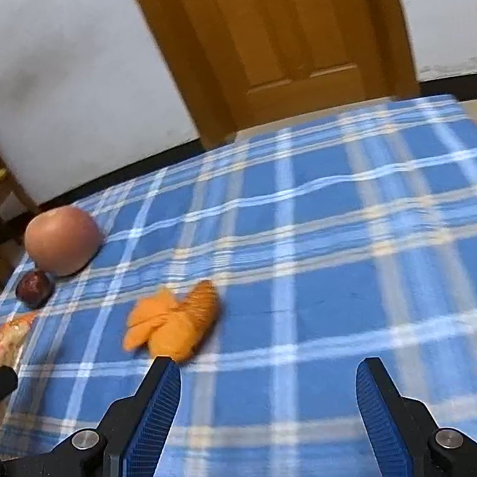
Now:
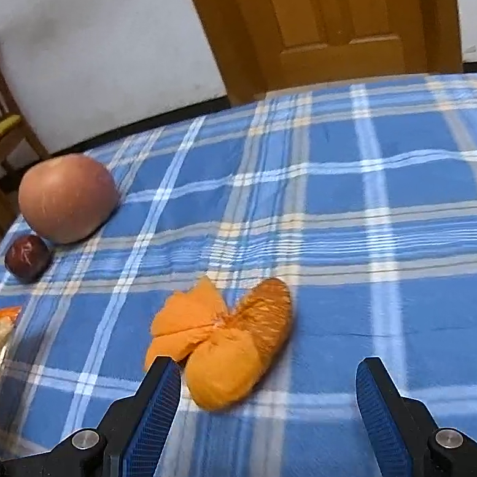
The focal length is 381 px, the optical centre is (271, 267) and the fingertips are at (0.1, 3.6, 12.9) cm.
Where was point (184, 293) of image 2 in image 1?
[150, 298]
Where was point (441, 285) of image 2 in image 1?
[324, 273]
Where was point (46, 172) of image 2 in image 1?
[45, 221]
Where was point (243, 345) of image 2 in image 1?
[183, 320]
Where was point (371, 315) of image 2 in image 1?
[272, 299]
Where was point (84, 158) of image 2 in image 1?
[73, 208]
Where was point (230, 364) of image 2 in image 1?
[175, 334]
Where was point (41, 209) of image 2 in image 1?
[43, 250]
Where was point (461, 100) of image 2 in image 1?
[364, 131]
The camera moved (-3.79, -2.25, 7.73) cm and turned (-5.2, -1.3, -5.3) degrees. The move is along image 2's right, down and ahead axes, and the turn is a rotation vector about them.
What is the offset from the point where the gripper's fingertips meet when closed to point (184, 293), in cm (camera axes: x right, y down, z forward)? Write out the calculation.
Match in image 1: (150, 298)
Lens distortion: small
Without the rotation = (150, 298) rotated by (5.2, 1.3, 5.3) degrees = (159, 253)
Shift in y = 253 − 293 = -40 px
Pixels from centre = 253 − 267 = -14 px
Depth = (focal length × move down − pixels from centre × move ahead) / shift = (381 × (-2.25) − (-14) × 7.73) / (-40) = (-857.25 − (-108.22)) / (-40) = -749.03 / (-40) = 18.7 cm
Right of the camera = (x − centre x) × depth / focal length = (184 − 271) × 18.7 / 381 = -4.3 cm
Down from the camera = (y − centre y) × depth / focal length = (293 − 267) × 18.7 / 381 = 1.3 cm
From the fingertips = (right, down, depth) − fingertips = (-4.3, 1.3, 18.7) − (0.1, 3.6, 12.9) = (-4.4, -2.3, 5.8) cm
Between the fingers? no
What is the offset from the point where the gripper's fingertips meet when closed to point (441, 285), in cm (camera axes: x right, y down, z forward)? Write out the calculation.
Match in image 1: (324, 273)
Lens distortion: too large to triangulate
Depth ≈ 15.9 cm
Right of the camera ≈ 7.6 cm
Down from the camera ≈ 0.8 cm
From the fingertips = (right, down, depth) − fingertips = (7.6, 0.8, 15.9) − (0.1, 3.6, 12.9) = (7.5, -2.8, 3.0) cm
Between the fingers? no
